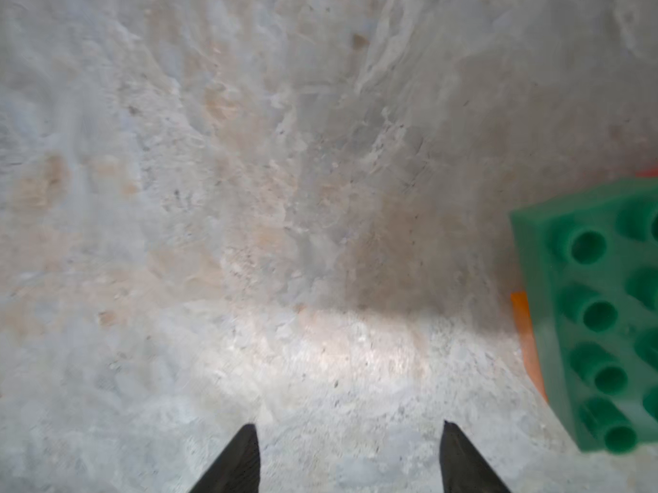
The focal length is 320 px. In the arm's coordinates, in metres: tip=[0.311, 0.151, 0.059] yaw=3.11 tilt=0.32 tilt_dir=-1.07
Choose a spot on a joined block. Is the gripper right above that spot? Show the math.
Joined block: at (616, 311)
Where the gripper would land: (364, 361)
Gap right in the picture: about 0.065 m
Gap up in the picture: about 0.041 m
Picture right, in the arm's axes = (cos(yaw), sin(yaw)) = (cos(3.11), sin(3.11)) = (-1.000, 0.032)
Picture up, in the arm's axes = (-sin(yaw), cos(yaw)) = (-0.032, -1.000)
Move = gap right * picture right + gap up * picture up = 0.065 * (-1.000, 0.032) + 0.041 * (-0.032, -1.000) = (-0.066, -0.039) m
Target = tip + move = (0.311, 0.151) + (-0.066, -0.039) = (0.245, 0.112) m
Distance to move = sqrt((-0.066)^2 + (-0.039)^2) = 0.077 m
Lined up (within 0.02 m)? 0.077 >= 0.02, so no
